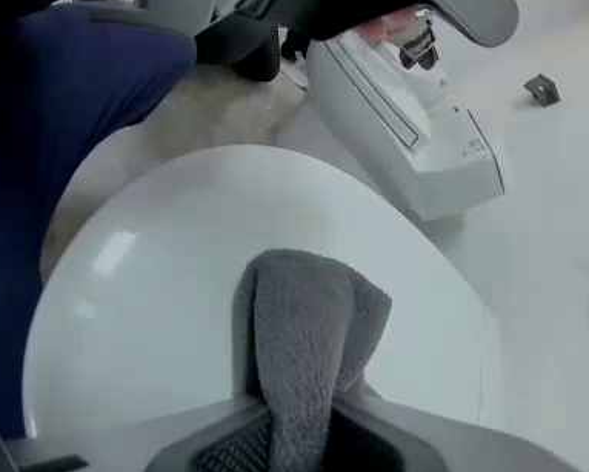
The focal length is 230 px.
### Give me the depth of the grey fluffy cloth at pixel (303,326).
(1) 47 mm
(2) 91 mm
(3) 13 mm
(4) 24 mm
(2)

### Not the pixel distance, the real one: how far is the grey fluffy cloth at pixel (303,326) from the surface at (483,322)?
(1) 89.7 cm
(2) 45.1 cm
(2)

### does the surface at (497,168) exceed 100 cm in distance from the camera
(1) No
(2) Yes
(1)

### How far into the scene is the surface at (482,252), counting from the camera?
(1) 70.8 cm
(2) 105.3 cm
(1)

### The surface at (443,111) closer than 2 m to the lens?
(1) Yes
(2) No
(1)

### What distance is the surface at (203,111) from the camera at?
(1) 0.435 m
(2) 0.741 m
(2)

